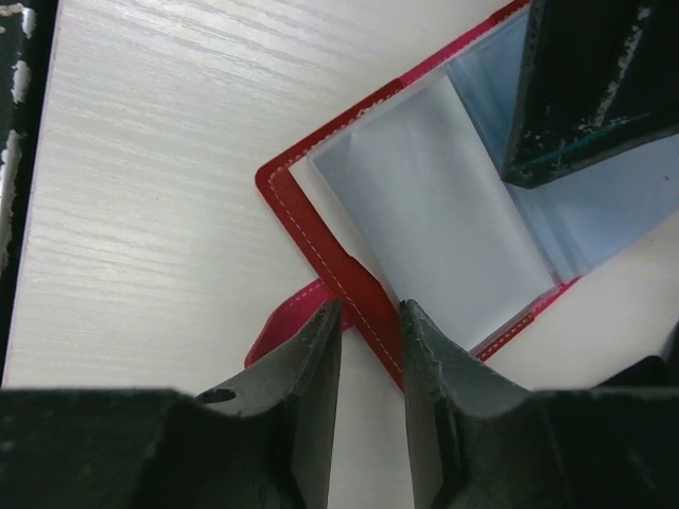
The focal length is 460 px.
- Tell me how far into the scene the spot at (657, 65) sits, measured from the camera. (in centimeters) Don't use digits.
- Ten centimetres
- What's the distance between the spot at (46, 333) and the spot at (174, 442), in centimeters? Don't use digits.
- Fourteen centimetres
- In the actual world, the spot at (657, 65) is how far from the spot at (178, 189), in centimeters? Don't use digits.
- Fourteen centimetres
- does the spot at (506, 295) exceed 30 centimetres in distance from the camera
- No
